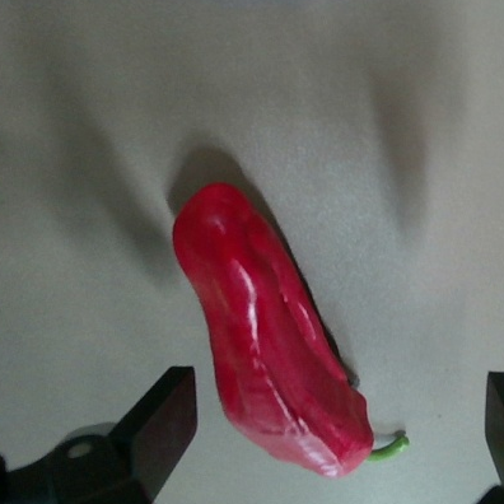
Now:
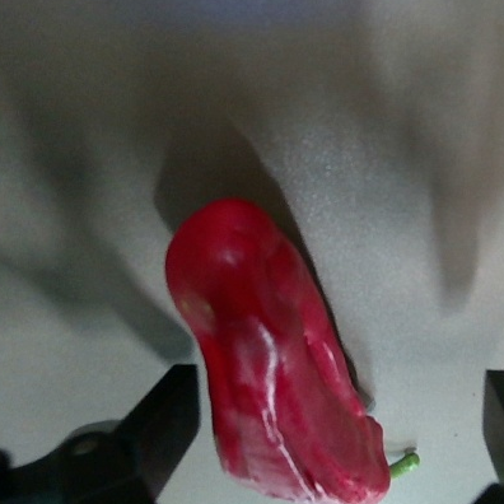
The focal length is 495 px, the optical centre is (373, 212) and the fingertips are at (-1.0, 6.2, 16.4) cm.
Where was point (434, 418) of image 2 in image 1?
[416, 397]
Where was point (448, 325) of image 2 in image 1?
[411, 300]
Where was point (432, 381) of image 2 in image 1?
[406, 356]
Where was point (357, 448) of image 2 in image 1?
[337, 401]
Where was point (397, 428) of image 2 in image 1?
[384, 408]
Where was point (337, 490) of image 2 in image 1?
[321, 431]
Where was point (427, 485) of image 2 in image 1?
[419, 465]
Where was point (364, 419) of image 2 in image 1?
[345, 383]
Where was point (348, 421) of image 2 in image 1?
[328, 378]
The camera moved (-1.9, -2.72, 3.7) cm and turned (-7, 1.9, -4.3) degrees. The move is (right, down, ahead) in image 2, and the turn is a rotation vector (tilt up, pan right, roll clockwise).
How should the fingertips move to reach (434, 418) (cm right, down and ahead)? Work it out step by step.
In image 1: (416, 397)
Lens distortion: small
Corrected for the turn = (416, 397) rotated by (7, -1.9, 4.3) degrees = (387, 333)
Parallax in y = 333 - 418 = -85 px
Pixels from centre = 333 - 212 = 121 px
Depth = (focal length * move down - pixels from centre * move ahead) / parallax = (495 * (-2.72) - 121 * 3.7) / (-85) = (-1346.4 - 447.7) / (-85) = -1794.1 / (-85) = 21.1 cm
Right of the camera = (x - centre x) * depth / focal length = (434 - 373) * 21.1 / 495 = 2.6 cm
Down from the camera = (y - centre y) * depth / focal length = (418 - 212) * 21.1 / 495 = 8.8 cm
From the fingertips = (right, down, depth) - fingertips = (2.6, 8.8, 21.1) - (-1.0, 6.2, 16.4) = (3.6, 2.6, 4.7) cm
Would closing now pinch that exact spot? no
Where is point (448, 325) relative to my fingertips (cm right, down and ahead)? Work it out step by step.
In image 1: (411, 300)
Lens distortion: small
Corrected for the turn = (411, 300) rotated by (7, -1.9, 4.3) degrees = (390, 241)
Parallax in y = 241 - 325 = -84 px
Pixels from centre = 241 - 212 = 29 px
Depth = (focal length * move down - pixels from centre * move ahead) / parallax = (495 * (-2.72) - 29 * 3.7) / (-84) = (-1346.4 - 107.3) / (-84) = -1453.7 / (-84) = 17.3 cm
Right of the camera = (x - centre x) * depth / focal length = (448 - 373) * 17.3 / 495 = 2.6 cm
Down from the camera = (y - centre y) * depth / focal length = (325 - 212) * 17.3 / 495 = 3.9 cm
From the fingertips = (right, down, depth) - fingertips = (2.6, 3.9, 17.3) - (-1.0, 6.2, 16.4) = (3.6, -2.3, 0.9) cm
Would closing now pinch that exact spot? no
